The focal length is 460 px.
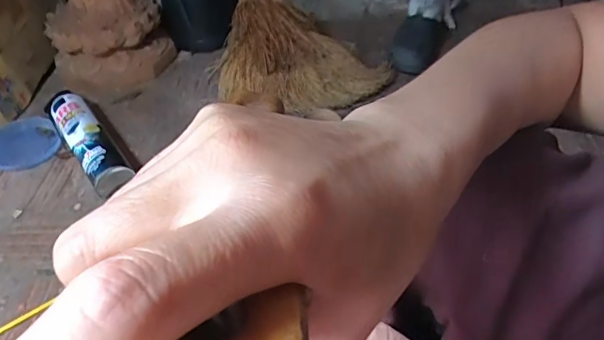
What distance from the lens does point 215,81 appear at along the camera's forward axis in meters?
0.88

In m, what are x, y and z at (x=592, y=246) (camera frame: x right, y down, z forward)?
(0.139, 0.036, 0.218)

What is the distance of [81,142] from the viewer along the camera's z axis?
72.0 cm

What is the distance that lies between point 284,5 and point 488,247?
2.319 feet

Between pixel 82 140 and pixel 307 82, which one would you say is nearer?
pixel 82 140

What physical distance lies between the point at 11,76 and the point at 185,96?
0.31 meters

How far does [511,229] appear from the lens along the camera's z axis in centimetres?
21.4

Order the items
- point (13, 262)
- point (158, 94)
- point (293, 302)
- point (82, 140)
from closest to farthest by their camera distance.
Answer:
1. point (293, 302)
2. point (13, 262)
3. point (82, 140)
4. point (158, 94)

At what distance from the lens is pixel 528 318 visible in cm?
23.3

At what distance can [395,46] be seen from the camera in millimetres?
828

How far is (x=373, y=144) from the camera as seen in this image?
143mm

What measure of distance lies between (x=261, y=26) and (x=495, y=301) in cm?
71.0

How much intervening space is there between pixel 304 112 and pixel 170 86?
288mm

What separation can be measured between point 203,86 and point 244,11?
16.4 cm

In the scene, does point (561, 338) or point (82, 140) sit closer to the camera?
point (561, 338)

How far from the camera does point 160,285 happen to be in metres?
0.08

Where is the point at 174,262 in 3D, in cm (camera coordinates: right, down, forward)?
(-2.2, 1.6, 8.1)

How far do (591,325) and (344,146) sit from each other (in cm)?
19.2

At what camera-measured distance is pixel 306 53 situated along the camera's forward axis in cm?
83.1

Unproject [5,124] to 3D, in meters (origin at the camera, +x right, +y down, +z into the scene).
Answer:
(-0.528, -0.082, 0.816)

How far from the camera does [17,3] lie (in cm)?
89.2

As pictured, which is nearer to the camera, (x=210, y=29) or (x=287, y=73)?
(x=287, y=73)

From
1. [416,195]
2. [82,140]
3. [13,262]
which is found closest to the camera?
[416,195]
